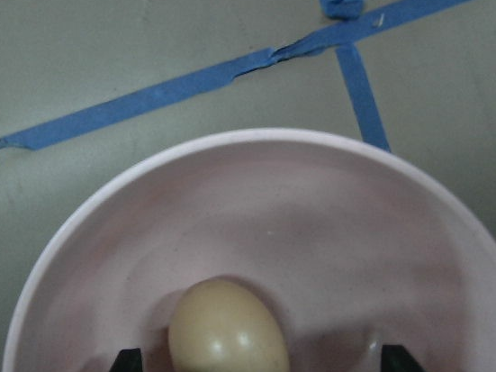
distance from camera to the egg in centimetres?
Answer: roughly 14.4 cm
In gripper terms, how much left/right and up/down until the tool tip points at the egg in centimetres?
Answer: left 1.2 cm and up 1.0 cm
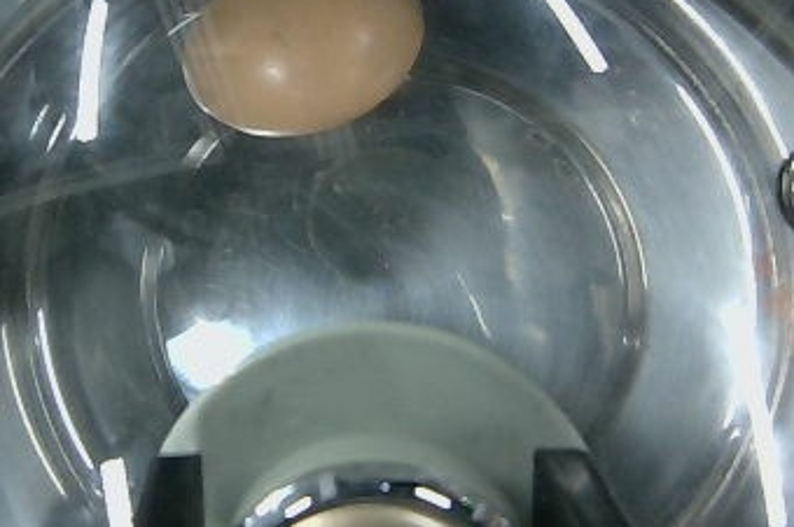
distance from camera to the egg in centimetres?
Answer: roughly 24.9 cm
In gripper terms, how much left/right and up/down until the tool tip points at the egg in centimetres?
Answer: left 0.7 cm and up 6.9 cm
